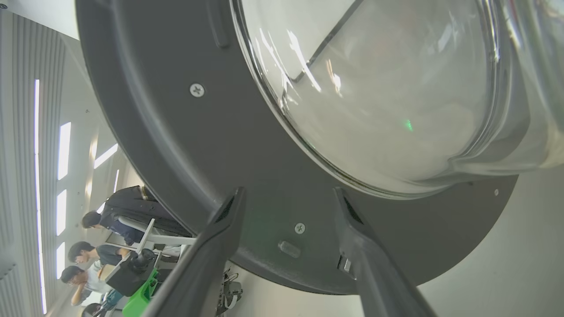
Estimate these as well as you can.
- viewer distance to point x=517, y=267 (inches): 15.9
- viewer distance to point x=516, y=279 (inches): 15.7
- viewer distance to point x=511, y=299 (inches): 15.4
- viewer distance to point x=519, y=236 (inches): 16.7
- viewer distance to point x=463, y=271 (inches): 19.2
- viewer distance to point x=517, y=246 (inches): 16.5
